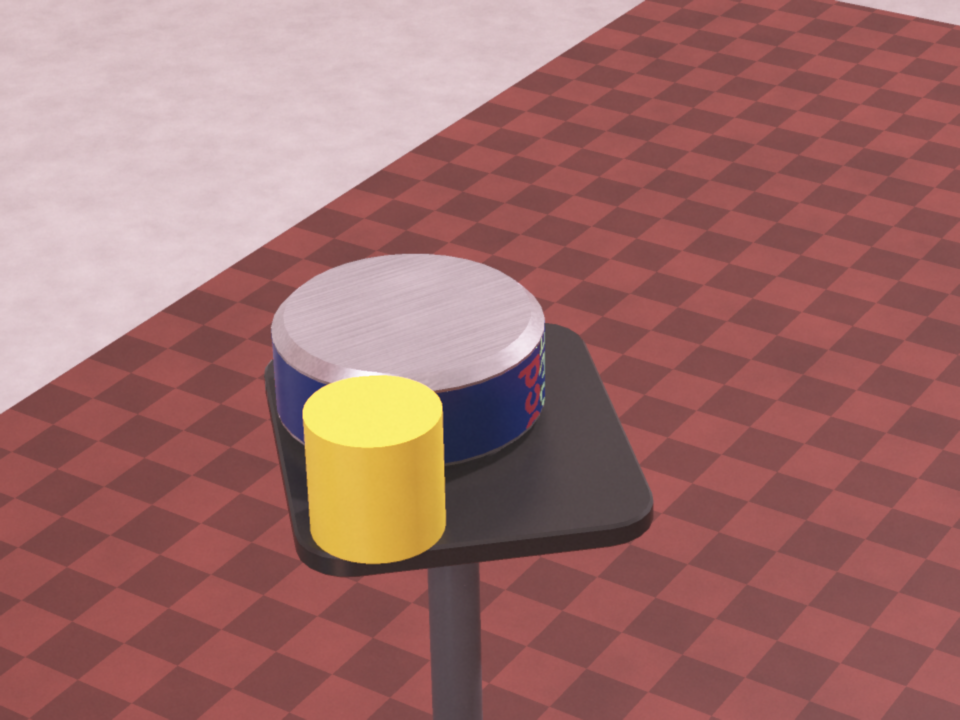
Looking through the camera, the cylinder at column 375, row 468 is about 0.63m away.
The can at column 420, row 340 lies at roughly 0.69m from the camera.
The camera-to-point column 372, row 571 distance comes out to 0.66m.
